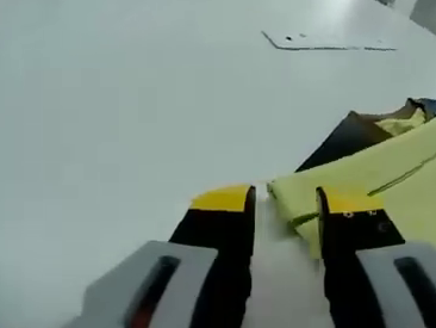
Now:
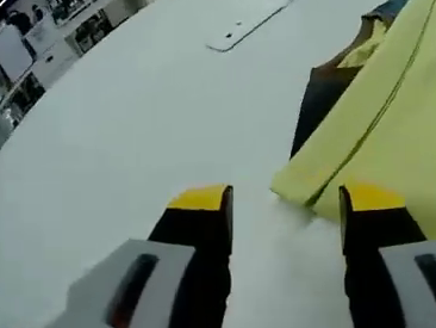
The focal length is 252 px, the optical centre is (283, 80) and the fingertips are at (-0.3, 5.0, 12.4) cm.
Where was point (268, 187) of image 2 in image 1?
[267, 186]
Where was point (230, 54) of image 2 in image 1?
[283, 54]
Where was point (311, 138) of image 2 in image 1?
[323, 167]
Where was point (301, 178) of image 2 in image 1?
[300, 195]
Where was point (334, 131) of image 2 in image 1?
[346, 174]
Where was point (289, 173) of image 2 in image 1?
[292, 185]
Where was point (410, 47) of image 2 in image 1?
out of view
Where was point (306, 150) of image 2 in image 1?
[314, 175]
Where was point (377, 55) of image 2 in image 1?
[409, 135]
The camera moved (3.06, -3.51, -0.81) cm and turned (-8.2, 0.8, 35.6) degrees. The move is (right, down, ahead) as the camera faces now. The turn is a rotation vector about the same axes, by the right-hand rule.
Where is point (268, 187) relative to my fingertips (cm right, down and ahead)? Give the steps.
In image 1: (267, 186)
Lens distortion: small
With the camera's turn undone = (267, 186) rotated by (8.2, -0.8, -35.6) degrees = (316, 139)
Disparity in x = 316 - 268 = 48 px
Pixels from centre = 316 - 283 = 33 px
Depth = (focal length * move right - pixels from centre * move ahead) / disparity = (252 * 3.06 - 33 * (-0.81)) / 48 = (771.12 - (-26.73)) / 48 = 797.85 / 48 = 16.6 cm
Right of the camera: about -1.0 cm
Down from the camera: about 7.6 cm
Offset = (right, down, depth) - fingertips = (-1.0, 7.6, 16.6) - (-0.3, 5.0, 12.4) = (-0.7, 2.6, 4.2) cm
Would closing now pinch that exact spot? no
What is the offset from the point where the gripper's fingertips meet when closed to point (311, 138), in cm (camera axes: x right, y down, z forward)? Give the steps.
In image 1: (323, 167)
Lens distortion: small
With the camera's turn undone = (323, 167) rotated by (8.2, -0.8, -35.6) degrees = (350, 94)
Disparity in y = 94 - 138 = -44 px
Pixels from centre = 94 - 80 = 14 px
Depth = (focal length * move down - pixels from centre * move ahead) / disparity = (252 * (-3.51) - 14 * (-0.81)) / (-44) = (-884.52 - (-11.34)) / (-44) = -873.18 / (-44) = 19.8 cm
Right of the camera = (x - centre x) * depth / focal length = (311 - 283) * 19.8 / 252 = 2.2 cm
Down from the camera = (y - centre y) * depth / focal length = (138 - 80) * 19.8 / 252 = 4.6 cm
Offset = (right, down, depth) - fingertips = (2.2, 4.6, 19.8) - (-0.3, 5.0, 12.4) = (2.5, -0.4, 7.4) cm
Would closing now pinch that exact spot? no
